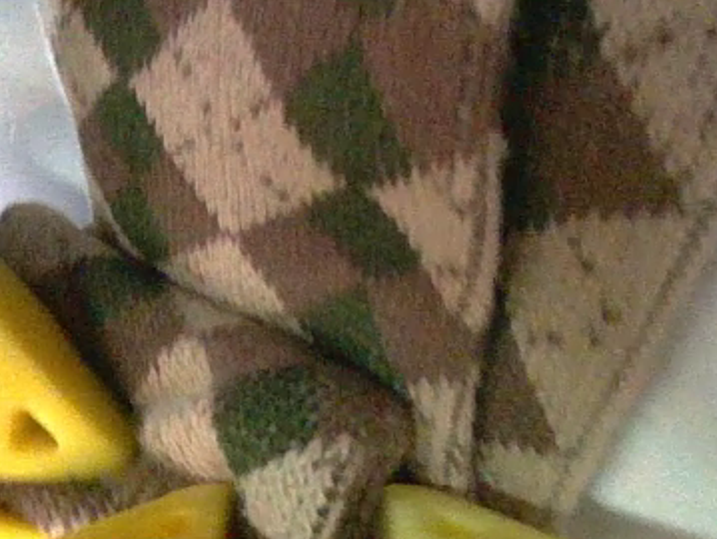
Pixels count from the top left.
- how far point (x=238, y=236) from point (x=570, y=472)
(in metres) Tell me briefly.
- Just about 0.046 metres.
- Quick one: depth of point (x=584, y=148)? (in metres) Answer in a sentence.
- That's 0.068 metres.
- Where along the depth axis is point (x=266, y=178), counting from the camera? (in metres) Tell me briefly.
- About 0.087 metres from the camera.
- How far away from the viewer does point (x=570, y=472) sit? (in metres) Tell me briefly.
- Somewhere near 0.085 metres.
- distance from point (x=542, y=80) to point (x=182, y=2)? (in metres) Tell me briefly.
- Close to 0.042 metres.
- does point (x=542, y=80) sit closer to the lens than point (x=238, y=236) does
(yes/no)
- yes
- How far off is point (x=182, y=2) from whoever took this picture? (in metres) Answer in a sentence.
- The camera is 0.086 metres from point (x=182, y=2).
